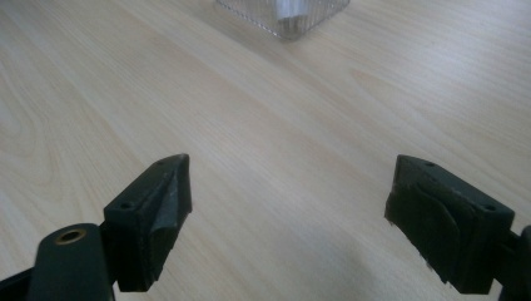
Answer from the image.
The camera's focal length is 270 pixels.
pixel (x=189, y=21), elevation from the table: 0.000 meters.
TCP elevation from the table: 0.040 meters.
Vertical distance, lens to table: 0.139 meters.
